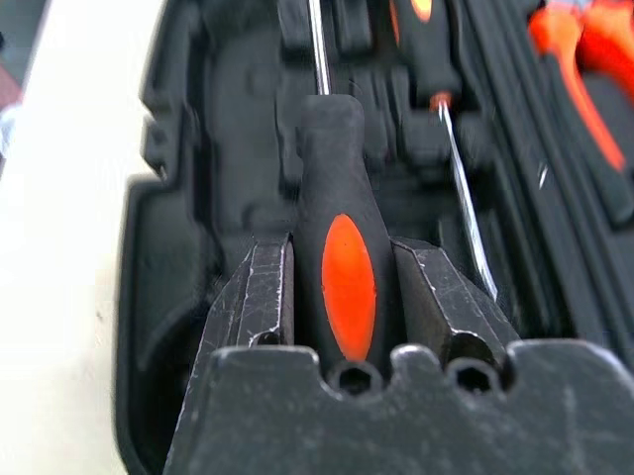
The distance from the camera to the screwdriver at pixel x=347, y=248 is 0.079 metres.
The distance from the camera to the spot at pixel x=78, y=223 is 0.169 metres.
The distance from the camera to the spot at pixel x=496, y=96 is 0.147 metres.
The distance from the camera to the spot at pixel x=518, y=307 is 0.124 metres.
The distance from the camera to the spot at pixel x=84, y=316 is 0.152 metres.
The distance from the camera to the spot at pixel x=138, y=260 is 0.131 metres.
